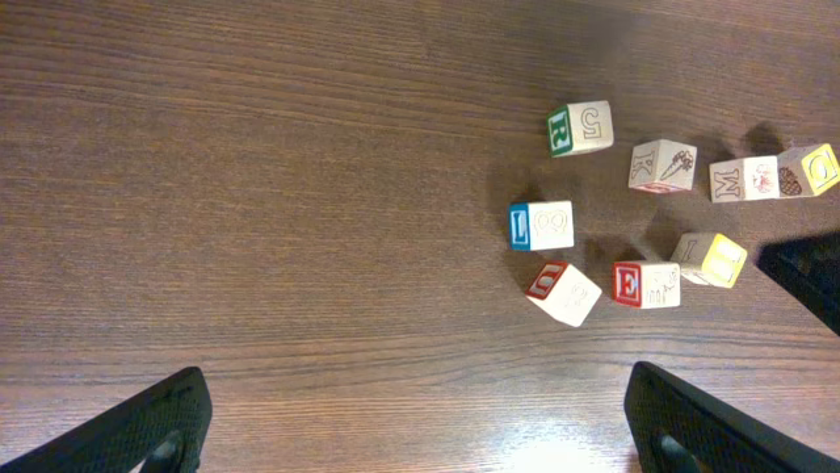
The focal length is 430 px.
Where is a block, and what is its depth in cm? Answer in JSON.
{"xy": [565, 293], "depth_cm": 27.4}
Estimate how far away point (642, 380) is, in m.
0.09
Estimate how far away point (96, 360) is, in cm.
24.7
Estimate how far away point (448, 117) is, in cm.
28.9
